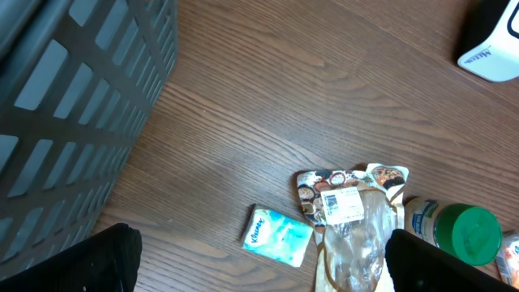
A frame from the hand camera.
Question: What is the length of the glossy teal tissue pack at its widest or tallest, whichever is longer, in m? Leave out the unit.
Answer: 0.074

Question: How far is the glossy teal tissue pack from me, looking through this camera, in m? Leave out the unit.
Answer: 0.309

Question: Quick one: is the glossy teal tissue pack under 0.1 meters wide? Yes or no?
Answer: Yes

